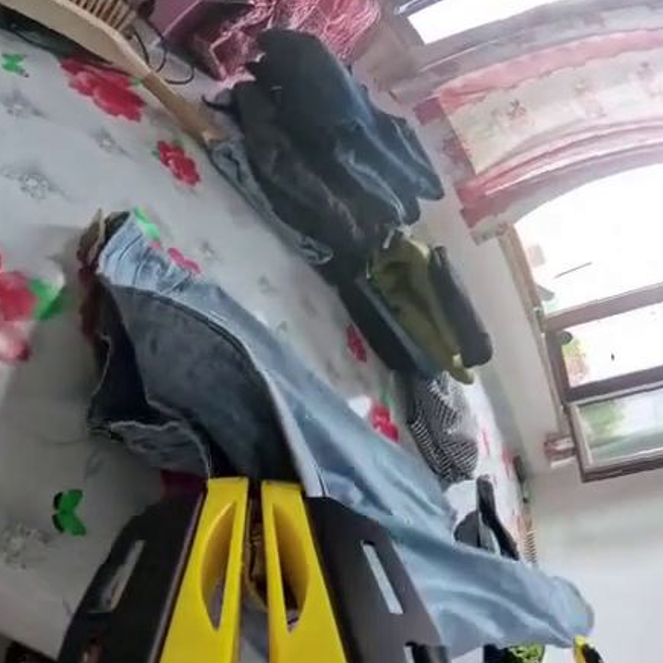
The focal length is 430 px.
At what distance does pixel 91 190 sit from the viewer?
47.3cm

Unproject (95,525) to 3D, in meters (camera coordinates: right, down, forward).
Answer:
(-0.200, 0.153, 0.295)

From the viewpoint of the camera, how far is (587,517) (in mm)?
2589

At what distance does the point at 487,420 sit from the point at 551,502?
1.246 m

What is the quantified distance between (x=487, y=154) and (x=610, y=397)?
1997mm

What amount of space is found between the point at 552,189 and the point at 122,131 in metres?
2.163

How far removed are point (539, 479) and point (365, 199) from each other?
116.05 inches

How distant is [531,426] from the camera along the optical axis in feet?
9.567

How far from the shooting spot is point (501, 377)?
2.744 m

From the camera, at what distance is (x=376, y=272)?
0.977m

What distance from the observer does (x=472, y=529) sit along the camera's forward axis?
52.27 inches

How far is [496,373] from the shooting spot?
2733mm

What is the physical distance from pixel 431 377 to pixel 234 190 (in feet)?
2.159

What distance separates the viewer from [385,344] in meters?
1.069

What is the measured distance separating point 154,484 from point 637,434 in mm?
3453

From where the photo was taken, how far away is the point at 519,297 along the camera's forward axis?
248.0 cm

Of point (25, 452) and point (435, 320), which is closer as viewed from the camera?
point (25, 452)

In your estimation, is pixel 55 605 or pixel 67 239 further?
pixel 67 239

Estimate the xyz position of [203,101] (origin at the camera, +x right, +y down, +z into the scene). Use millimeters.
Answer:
(-236, -490, 826)

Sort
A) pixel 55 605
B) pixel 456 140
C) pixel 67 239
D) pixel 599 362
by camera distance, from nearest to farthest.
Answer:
1. pixel 55 605
2. pixel 67 239
3. pixel 456 140
4. pixel 599 362

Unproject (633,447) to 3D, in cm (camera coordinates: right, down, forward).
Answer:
(225.2, 65.4, 269.4)

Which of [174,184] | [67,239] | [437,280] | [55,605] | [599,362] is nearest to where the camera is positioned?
[55,605]

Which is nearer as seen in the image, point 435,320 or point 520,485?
point 435,320
